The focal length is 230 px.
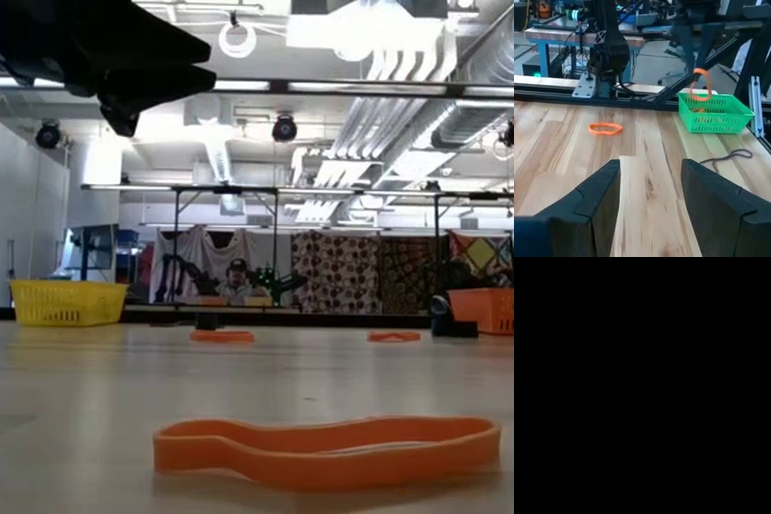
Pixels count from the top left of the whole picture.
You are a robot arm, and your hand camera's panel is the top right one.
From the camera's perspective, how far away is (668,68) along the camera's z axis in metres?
3.595

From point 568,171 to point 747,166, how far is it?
13.02 inches

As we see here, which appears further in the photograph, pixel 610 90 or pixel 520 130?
pixel 610 90

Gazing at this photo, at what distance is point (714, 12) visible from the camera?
324 millimetres

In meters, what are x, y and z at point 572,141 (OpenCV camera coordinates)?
(-0.141, 0.025, 0.457)

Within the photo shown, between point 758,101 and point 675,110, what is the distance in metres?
0.201

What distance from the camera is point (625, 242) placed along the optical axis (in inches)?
11.18

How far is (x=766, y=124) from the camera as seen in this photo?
25.57 inches

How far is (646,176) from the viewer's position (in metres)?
0.392

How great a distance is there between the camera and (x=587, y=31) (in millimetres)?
1530

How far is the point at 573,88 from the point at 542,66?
1104 mm

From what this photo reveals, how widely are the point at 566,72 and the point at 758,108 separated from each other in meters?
2.491

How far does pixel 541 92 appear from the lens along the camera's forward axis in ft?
1.953

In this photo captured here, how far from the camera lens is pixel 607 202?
0.240 ft

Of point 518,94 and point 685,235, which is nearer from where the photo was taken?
point 685,235

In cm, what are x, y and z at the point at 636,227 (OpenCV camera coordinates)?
(-0.8, 13.1, 30.4)

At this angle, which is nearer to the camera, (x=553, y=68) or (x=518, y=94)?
(x=518, y=94)
